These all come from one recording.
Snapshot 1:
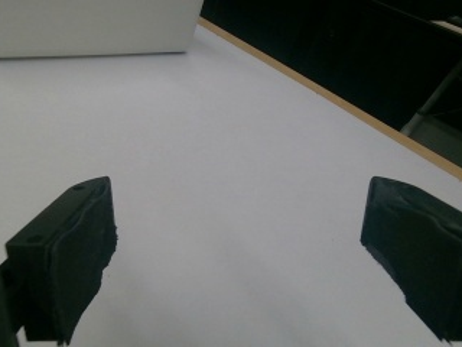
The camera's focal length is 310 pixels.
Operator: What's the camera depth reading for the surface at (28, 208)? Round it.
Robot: 0.17 meters.
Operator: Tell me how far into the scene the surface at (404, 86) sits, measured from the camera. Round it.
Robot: 1.62 meters.
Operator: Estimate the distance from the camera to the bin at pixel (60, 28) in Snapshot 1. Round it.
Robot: 0.28 meters.
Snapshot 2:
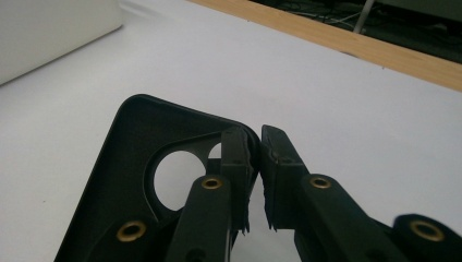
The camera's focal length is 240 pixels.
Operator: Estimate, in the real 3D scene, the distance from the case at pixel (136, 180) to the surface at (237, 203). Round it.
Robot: 0.04 meters.
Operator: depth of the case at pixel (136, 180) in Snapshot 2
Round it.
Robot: 0.09 meters.
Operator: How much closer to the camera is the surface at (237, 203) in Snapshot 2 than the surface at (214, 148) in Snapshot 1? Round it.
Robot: 0.19 meters.
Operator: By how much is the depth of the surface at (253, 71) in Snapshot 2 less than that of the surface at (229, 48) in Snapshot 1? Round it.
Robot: 0.19 meters.
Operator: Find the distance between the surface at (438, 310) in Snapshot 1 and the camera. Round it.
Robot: 0.07 meters.
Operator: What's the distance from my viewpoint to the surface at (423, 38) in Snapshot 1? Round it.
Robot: 0.96 meters.
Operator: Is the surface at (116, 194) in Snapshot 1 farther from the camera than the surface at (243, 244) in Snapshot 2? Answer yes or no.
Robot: Yes.
